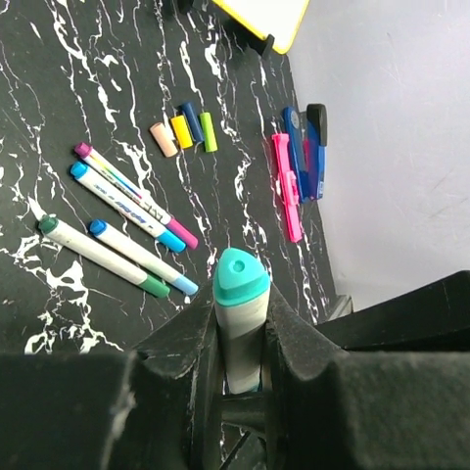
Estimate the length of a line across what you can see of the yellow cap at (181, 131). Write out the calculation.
Real size ≈ 2.9 cm
Opposite edges: (177, 117), (187, 146)
Apparent size = sqrt((187 - 177)^2 + (146 - 117)^2) = 31 px
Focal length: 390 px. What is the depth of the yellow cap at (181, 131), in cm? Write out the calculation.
Distance = focal length * real size / apparent size = 390 * 2.9 / 31 = 36.5 cm
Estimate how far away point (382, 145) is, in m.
0.637
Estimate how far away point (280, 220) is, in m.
0.534
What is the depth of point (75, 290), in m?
0.267
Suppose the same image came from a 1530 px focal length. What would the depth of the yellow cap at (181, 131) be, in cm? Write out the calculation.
Distance = focal length * real size / apparent size = 1530 * 2.9 / 31 = 143.1 cm
